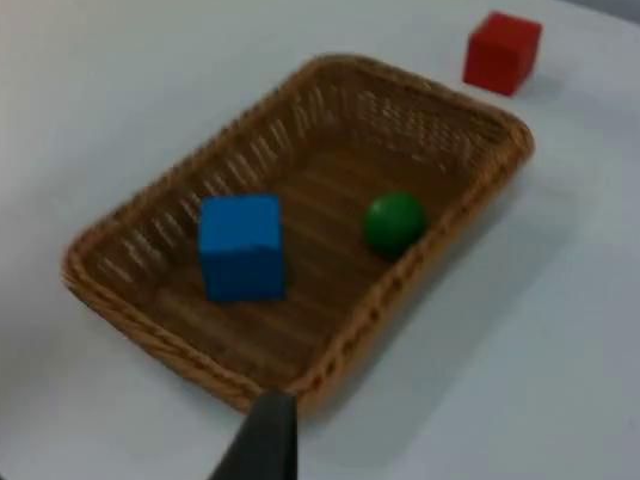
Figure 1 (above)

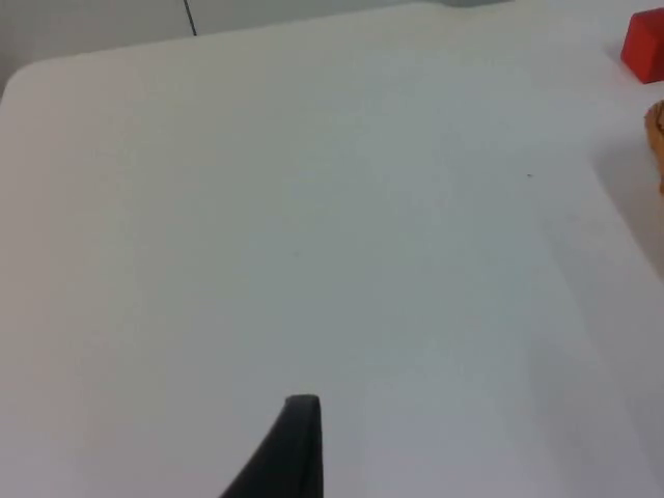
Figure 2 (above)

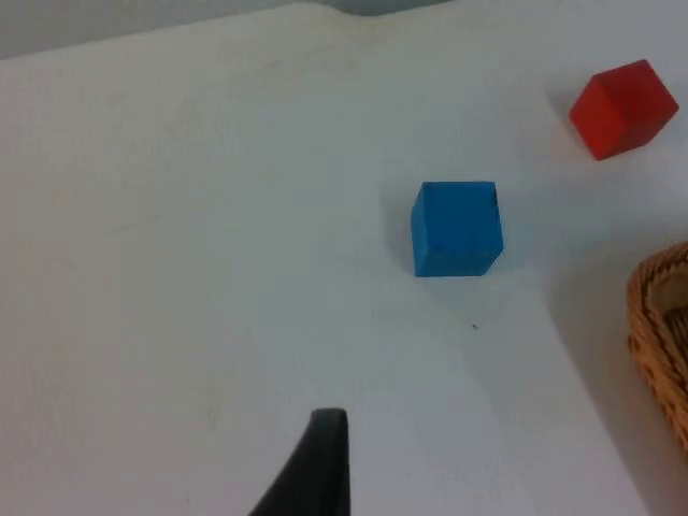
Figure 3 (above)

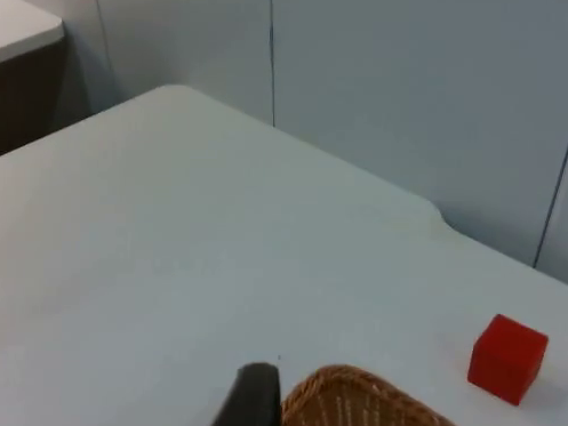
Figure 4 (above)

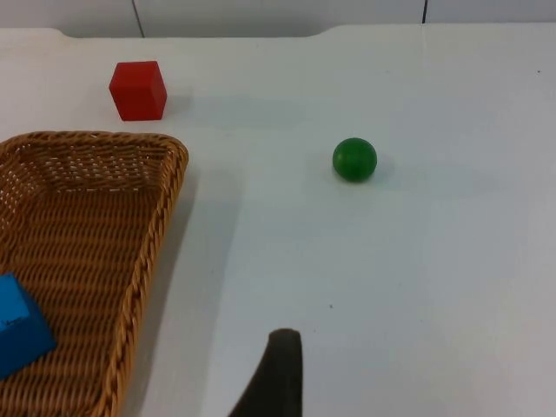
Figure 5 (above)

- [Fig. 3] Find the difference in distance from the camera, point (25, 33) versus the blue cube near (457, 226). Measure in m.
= 0.076
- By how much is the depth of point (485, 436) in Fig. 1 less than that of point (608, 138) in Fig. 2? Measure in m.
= 0.149
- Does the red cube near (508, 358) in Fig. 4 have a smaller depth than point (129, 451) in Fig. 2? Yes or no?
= No
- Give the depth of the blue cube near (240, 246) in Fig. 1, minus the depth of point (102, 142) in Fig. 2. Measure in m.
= -0.195
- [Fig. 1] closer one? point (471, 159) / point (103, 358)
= point (103, 358)
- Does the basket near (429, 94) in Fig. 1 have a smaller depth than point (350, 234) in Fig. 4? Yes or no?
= Yes
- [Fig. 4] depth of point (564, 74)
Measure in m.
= 0.666
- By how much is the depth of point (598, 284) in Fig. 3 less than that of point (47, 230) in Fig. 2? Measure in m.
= 0.095
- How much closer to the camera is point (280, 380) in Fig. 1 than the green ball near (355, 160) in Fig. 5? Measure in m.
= 0.075
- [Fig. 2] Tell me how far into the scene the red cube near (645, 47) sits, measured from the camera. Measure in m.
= 0.602
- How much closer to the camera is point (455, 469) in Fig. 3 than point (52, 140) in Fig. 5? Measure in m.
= 0.102
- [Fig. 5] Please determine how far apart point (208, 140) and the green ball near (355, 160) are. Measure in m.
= 0.178
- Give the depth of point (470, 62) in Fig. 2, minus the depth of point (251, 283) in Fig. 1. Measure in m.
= 0.206
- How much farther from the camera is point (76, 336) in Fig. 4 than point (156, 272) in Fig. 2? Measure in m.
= 0.155
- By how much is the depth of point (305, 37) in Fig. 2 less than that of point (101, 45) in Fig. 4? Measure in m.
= 0.482
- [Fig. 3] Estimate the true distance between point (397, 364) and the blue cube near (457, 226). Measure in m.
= 0.098
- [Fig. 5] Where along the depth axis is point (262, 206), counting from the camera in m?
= 0.528
